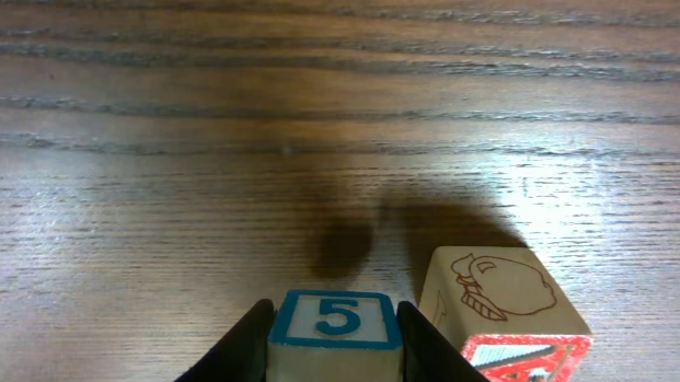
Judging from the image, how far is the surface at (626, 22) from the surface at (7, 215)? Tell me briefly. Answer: Approximately 15.9 cm.
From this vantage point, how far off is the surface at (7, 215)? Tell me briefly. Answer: Somewhere near 9.5 cm.
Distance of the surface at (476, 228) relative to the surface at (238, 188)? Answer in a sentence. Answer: They're about 6.8 cm apart.
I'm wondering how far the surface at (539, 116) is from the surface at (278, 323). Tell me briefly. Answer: Just about 7.8 cm.
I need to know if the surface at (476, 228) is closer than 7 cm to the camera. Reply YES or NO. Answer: NO
